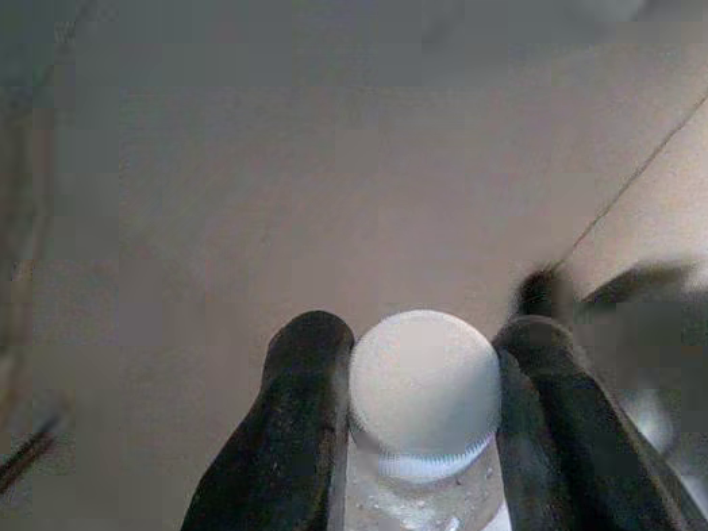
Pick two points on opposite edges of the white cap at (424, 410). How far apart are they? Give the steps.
Real span ≈ 3.0 cm
Endpoints: (424, 311), (424, 481)
Apparent span = 481 - 311 = 170 px
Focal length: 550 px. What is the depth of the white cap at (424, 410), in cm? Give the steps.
Depth = focal length * real span / apparent span = 550 * 3.0 / 170 = 9.7 cm
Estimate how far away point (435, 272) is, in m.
0.63
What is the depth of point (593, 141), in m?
0.59
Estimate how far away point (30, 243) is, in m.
0.72
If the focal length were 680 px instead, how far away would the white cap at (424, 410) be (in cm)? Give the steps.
Depth = focal length * real span / apparent span = 680 * 3.0 / 170 = 12.0 cm
